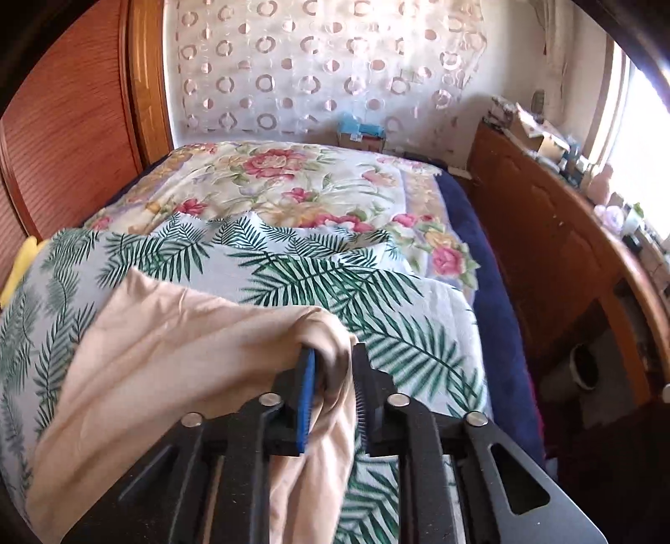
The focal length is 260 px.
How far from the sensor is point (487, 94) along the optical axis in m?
1.208

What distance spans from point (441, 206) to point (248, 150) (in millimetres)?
898

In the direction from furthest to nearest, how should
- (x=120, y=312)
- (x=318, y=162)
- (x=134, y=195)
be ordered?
1. (x=318, y=162)
2. (x=134, y=195)
3. (x=120, y=312)

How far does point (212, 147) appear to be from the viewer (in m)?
1.052

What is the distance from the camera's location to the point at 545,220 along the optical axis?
890mm

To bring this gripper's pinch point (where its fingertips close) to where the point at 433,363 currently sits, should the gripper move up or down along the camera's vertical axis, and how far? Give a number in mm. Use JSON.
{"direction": "down", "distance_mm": 25}

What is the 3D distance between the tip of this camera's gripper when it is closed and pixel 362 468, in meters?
0.082

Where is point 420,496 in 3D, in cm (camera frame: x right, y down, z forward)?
(1.9, 4.5, 3.9)

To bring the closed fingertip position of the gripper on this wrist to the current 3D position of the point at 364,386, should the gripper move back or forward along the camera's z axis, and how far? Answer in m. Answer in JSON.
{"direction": "back", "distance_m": 0.045}

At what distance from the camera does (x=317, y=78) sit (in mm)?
1334

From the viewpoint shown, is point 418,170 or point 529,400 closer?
point 529,400

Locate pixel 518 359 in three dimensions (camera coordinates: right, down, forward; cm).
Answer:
(42.6, 17.3, 46.6)

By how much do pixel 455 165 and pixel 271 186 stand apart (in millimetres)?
1524

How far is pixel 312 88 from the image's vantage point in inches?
54.70

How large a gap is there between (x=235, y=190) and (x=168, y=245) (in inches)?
25.99

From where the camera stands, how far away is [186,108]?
1.444 meters

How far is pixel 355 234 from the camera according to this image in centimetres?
65.3

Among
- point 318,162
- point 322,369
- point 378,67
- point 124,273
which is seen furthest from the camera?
point 378,67

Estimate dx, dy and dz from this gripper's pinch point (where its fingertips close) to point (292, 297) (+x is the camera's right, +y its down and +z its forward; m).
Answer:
(-0.034, -0.026, 0.080)

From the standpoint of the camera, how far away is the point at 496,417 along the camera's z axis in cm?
38.2

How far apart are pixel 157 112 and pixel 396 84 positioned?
1.777 metres

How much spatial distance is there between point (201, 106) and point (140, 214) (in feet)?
4.703

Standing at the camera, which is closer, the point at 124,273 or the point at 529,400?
the point at 124,273

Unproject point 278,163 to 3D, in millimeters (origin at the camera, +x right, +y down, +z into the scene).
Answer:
(-226, -501, 976)

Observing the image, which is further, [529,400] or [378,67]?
[378,67]

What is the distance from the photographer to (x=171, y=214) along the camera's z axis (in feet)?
2.314

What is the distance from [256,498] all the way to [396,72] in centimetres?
193.1
